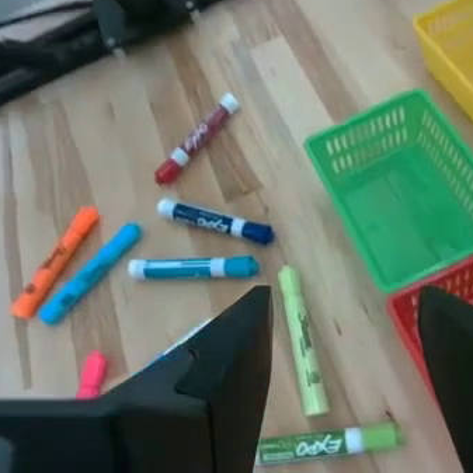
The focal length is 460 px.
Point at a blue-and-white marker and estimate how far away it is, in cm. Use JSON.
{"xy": [221, 267], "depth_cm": 40.1}
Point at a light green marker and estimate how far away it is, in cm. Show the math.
Location: (315, 396)
Edge pixels: (285, 265), (318, 415)
Apparent span = sqrt((318 - 285)^2 + (415 - 265)^2) = 154 px
True span: about 12.0 cm
Distance = focal length * true span / apparent span = 460 * 12.0 / 154 = 35.8 cm
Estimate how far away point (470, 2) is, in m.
0.432
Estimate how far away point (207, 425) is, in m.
0.058
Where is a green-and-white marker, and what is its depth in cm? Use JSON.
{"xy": [354, 440], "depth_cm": 32.0}
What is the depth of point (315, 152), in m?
0.393
